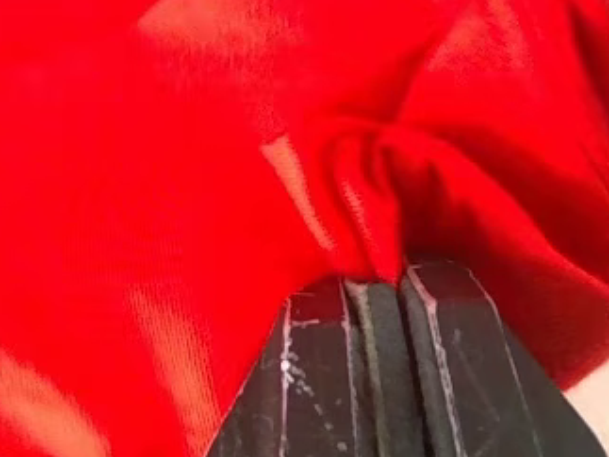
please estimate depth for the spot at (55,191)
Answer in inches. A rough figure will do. 4in
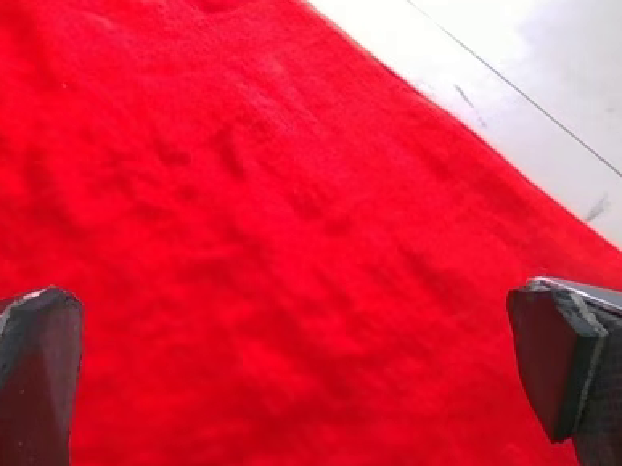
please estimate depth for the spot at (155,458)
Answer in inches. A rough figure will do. 5in
